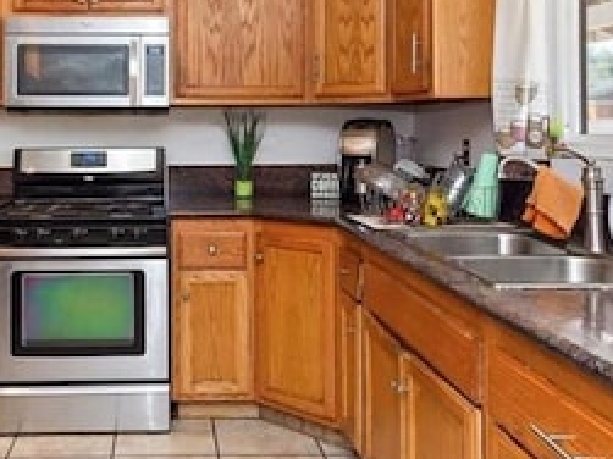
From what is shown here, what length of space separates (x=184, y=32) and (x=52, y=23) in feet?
1.98

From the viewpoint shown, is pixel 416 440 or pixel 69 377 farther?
pixel 69 377

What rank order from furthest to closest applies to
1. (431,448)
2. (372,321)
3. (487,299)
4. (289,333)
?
1. (289,333)
2. (372,321)
3. (431,448)
4. (487,299)

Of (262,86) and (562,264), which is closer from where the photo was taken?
(562,264)

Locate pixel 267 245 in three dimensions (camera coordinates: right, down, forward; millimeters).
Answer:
(-178, 60, 3143)

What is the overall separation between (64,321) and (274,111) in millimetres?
1488

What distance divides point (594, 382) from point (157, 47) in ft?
7.89

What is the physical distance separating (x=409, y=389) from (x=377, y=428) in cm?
41

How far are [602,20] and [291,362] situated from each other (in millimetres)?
1681

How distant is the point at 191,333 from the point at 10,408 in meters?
0.80

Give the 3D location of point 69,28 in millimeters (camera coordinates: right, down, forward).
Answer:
(-1033, -880, 3063)

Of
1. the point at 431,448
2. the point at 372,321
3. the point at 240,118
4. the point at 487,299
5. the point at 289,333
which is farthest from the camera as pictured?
the point at 240,118

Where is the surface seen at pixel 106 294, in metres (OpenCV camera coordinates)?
(-0.83, 0.27, 3.00)

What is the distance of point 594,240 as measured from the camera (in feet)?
7.31

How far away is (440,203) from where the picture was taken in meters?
2.83

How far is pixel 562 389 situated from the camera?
1.40 m

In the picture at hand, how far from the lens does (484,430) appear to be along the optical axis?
173 centimetres

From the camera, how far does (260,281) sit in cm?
317

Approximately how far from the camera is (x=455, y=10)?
2825 millimetres

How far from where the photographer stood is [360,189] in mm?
3423

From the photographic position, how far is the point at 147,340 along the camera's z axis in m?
3.06

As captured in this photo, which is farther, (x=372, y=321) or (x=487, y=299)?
(x=372, y=321)

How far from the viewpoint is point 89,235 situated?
9.73ft
